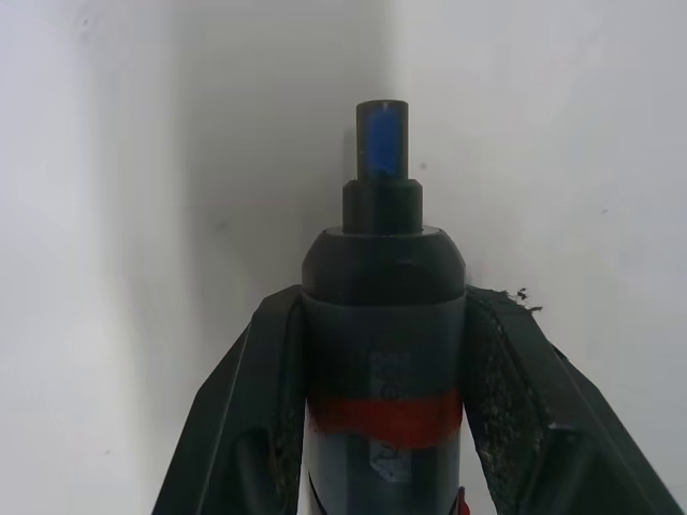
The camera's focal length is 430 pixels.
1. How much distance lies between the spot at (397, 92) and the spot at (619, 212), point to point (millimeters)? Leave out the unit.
59
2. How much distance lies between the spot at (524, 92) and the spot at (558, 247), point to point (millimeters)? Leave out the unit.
36
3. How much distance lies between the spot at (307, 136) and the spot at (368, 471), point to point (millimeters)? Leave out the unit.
70
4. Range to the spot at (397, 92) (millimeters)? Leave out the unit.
93
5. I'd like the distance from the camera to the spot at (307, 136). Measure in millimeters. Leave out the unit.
95
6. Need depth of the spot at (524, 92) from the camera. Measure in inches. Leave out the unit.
3.7
